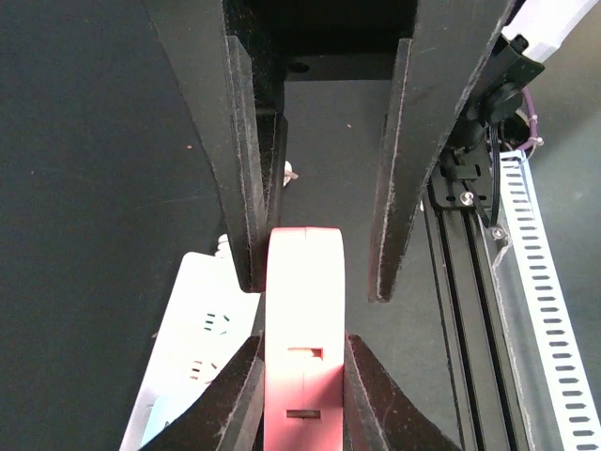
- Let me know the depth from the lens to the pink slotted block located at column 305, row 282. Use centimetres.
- The pink slotted block located at column 305, row 282 is at a depth of 8.0 cm.
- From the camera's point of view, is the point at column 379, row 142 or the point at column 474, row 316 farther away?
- Of the point at column 474, row 316 and the point at column 379, row 142, the more remote from the camera is the point at column 379, row 142.
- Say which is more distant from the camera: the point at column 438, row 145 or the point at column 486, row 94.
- For the point at column 438, row 145 versus the point at column 486, row 94, the deeper object is the point at column 486, row 94.
